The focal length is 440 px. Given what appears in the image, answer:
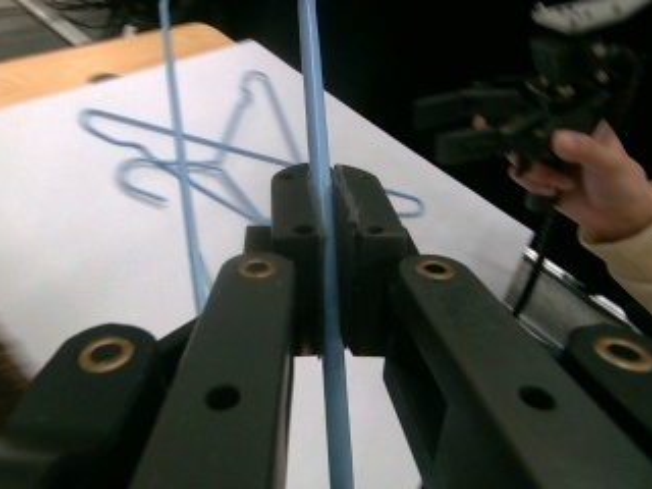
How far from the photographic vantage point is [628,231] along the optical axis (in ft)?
1.255

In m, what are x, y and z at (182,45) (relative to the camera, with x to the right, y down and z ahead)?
(-0.210, -0.290, 0.630)

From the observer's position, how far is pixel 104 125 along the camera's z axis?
1.453 feet

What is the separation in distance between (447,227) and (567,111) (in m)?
0.225

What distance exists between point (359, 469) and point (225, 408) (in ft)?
0.974

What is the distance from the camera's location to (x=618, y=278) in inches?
16.22

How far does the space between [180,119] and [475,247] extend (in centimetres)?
37.3

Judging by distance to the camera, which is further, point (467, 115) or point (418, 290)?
point (467, 115)

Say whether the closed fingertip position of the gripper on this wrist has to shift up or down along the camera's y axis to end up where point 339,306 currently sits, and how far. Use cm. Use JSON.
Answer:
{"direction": "down", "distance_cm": 1.8}

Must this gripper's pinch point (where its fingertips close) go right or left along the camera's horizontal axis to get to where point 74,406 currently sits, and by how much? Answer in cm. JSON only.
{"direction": "left", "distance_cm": 2.8}

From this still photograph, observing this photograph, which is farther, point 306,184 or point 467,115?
point 467,115

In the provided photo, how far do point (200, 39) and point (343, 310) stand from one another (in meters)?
0.681

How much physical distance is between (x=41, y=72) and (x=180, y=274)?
1.085 ft

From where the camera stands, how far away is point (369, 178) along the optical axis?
0.110 meters

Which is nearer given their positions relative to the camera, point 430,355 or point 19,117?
point 430,355

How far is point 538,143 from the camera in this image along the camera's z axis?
1.089ft

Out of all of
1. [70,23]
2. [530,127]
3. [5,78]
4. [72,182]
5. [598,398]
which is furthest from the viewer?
[70,23]

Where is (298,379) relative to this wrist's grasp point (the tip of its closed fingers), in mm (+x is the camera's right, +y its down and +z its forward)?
(-19, 110, 234)

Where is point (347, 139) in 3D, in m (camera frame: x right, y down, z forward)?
(0.027, -0.139, 0.589)

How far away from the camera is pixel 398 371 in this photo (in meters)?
0.083

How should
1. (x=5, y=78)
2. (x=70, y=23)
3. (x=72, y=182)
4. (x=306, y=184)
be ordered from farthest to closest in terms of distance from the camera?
1. (x=70, y=23)
2. (x=5, y=78)
3. (x=72, y=182)
4. (x=306, y=184)

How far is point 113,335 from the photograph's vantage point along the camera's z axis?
63 millimetres

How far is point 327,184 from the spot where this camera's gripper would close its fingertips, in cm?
1.1

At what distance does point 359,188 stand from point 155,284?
0.940ft

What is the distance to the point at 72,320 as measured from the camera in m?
0.303

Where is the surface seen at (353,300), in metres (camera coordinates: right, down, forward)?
(0.005, 0.011, 0.090)

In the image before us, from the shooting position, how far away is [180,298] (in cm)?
34.8
